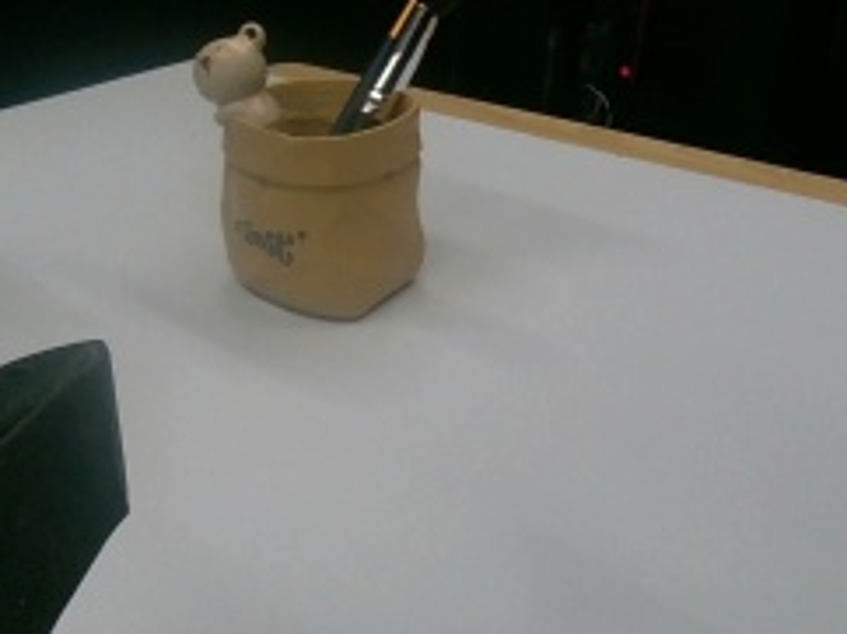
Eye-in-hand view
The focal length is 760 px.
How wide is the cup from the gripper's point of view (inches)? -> 3.0 inches
